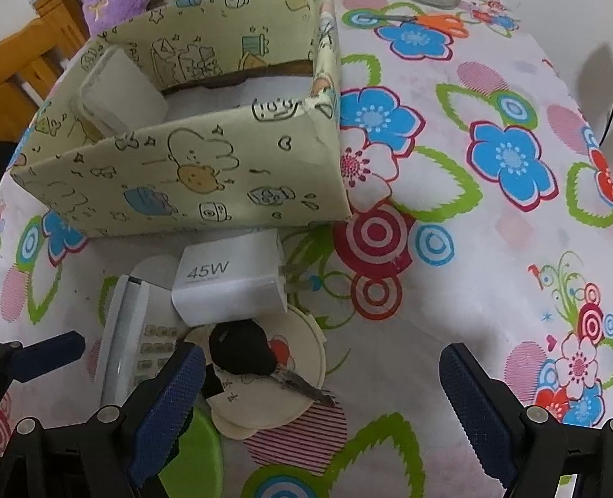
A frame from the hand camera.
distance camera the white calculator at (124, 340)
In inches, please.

4.9 inches

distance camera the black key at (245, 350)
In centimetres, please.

16.4 centimetres

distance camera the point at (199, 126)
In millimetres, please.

116 millimetres

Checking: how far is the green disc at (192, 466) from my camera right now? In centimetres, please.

14.8 centimetres

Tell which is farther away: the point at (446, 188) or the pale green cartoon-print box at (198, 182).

the point at (446, 188)

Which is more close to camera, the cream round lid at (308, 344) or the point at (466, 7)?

the cream round lid at (308, 344)

